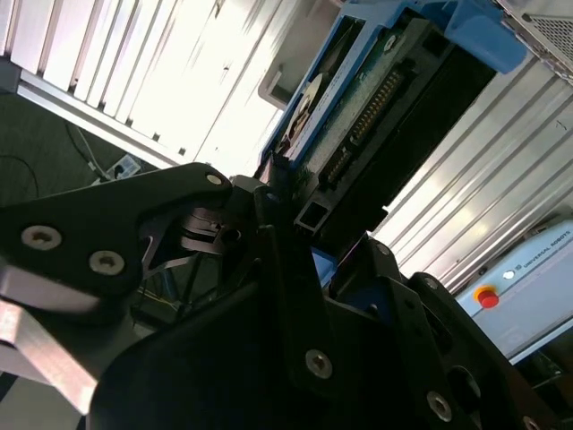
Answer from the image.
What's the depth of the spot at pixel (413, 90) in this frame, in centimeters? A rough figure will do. I'd estimate 10 centimeters.
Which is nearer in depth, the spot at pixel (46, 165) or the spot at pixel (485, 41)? The spot at pixel (485, 41), by the look of it.
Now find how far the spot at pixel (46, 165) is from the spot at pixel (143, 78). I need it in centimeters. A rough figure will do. Looks like 122 centimeters.
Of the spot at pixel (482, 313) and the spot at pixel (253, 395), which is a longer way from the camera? The more distant is the spot at pixel (482, 313).
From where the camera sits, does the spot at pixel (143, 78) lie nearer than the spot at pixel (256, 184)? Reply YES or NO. NO.
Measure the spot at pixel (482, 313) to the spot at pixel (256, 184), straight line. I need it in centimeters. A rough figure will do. Around 63 centimeters, point to point.
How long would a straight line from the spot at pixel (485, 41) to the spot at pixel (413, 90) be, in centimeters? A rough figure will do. Somewhere around 2 centimeters.
